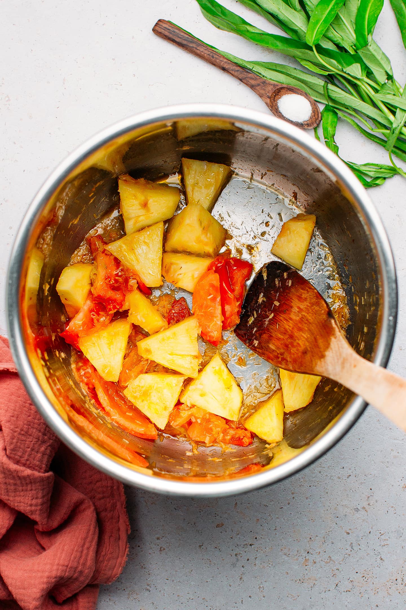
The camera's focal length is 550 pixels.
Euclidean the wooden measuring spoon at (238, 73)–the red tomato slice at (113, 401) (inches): 9.9
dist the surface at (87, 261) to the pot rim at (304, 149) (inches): 7.0
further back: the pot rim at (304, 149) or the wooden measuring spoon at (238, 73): wooden measuring spoon
